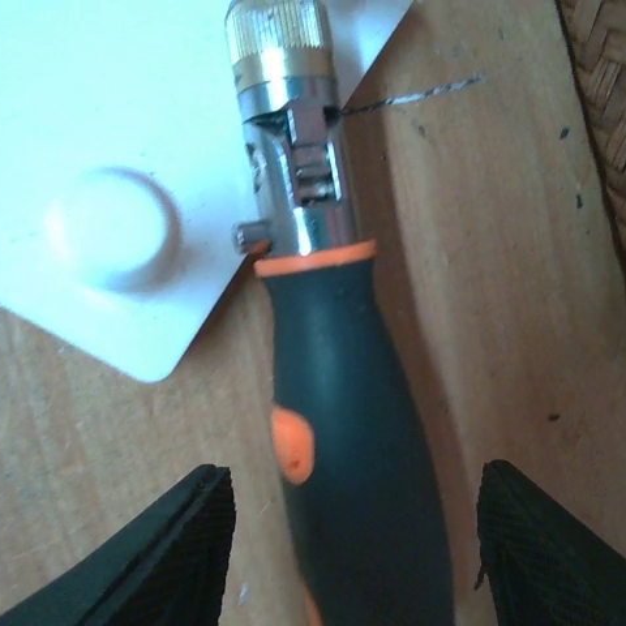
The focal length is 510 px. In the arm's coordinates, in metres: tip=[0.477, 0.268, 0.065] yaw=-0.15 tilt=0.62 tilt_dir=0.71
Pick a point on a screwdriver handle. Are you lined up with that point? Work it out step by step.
Screwdriver handle: pixel (351, 450)
Where the gripper would land, going straight down: (339, 472)
Error right in the image ≈ 0.002 m
Error up in the image ≈ 0.004 m
Image right, in the arm's axes = (cos(yaw), sin(yaw)) = (cos(-0.15), sin(-0.15)) = (0.989, -0.149)
Image up, in the arm's axes = (-sin(yaw), cos(yaw)) = (0.149, 0.989)
Move = error right * image right + error up * image up = 0.002 * (0.989, -0.149) + 0.004 * (0.149, 0.989) = (0.003, 0.004) m
Target = tip + move = (0.477, 0.268) + (0.003, 0.004) = (0.480, 0.272) m
Distance to move = sqrt(0.003^2 + 0.004^2) = 0.005 m
Lined up (within 0.02 m)? 0.005 < 0.02, so yes
